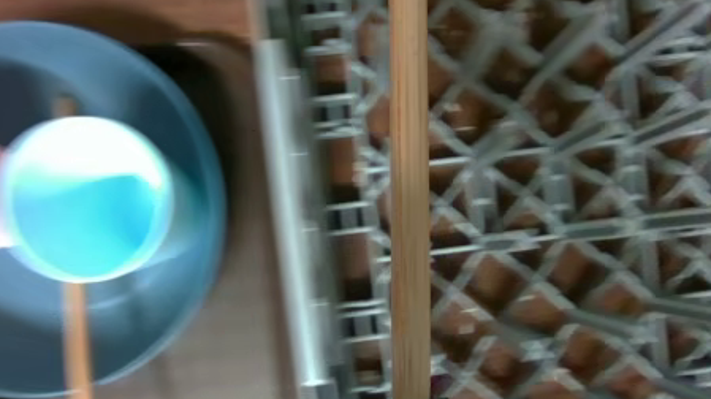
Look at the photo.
From the image, the width of the light-blue cup at (94, 201) is estimated at 7.9 centimetres.
The straight-line distance between the light-blue cup at (94, 201) and the chopstick at (65, 106) is 8.9 centimetres.
